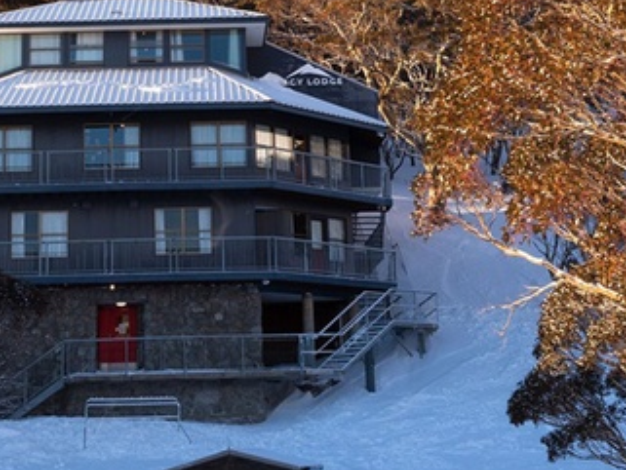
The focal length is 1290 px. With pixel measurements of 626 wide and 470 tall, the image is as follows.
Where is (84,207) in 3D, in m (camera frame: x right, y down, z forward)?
(-6.54, -0.78, 36.73)

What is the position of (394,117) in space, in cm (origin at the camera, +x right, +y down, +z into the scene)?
(336, -491, 5520)

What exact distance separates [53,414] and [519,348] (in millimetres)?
12964

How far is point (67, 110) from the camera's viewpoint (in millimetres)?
36576

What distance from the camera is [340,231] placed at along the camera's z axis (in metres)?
40.2

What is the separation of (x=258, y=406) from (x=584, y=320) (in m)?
14.5

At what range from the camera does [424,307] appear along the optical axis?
40.2 m

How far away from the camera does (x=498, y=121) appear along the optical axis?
1464 cm

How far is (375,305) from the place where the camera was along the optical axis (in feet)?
120

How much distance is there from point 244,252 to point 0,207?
23.4 ft

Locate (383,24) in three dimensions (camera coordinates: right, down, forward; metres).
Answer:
(2.99, -9.15, 57.02)

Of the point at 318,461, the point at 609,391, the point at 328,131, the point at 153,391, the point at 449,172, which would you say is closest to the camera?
the point at 449,172

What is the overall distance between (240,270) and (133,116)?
5790 mm

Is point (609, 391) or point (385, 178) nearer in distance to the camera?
point (609, 391)

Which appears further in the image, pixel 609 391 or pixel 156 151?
pixel 156 151

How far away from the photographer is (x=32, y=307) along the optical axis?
23249mm

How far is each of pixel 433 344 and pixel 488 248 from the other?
23.3ft

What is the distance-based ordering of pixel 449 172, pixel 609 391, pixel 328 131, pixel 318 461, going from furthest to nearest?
pixel 328 131
pixel 318 461
pixel 609 391
pixel 449 172

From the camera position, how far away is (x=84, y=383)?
113ft

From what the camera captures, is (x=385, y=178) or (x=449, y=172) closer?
(x=449, y=172)

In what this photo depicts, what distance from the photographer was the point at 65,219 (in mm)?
36715

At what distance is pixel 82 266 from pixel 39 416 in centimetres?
465

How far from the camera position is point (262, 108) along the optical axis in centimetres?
3743
